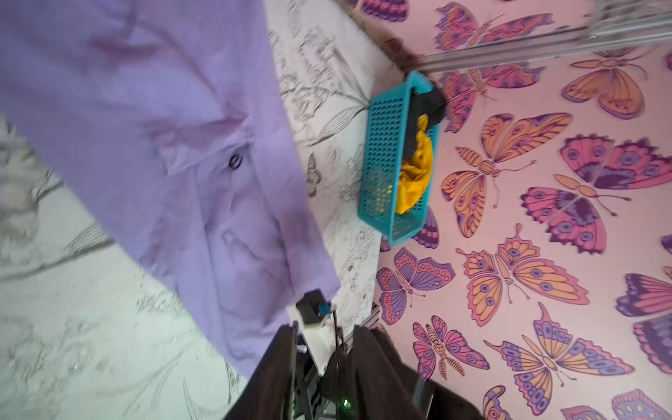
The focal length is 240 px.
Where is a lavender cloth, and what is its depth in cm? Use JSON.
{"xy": [138, 86], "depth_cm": 22.6}
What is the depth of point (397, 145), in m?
0.48
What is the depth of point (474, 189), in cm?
61.7
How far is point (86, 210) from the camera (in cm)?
21.3
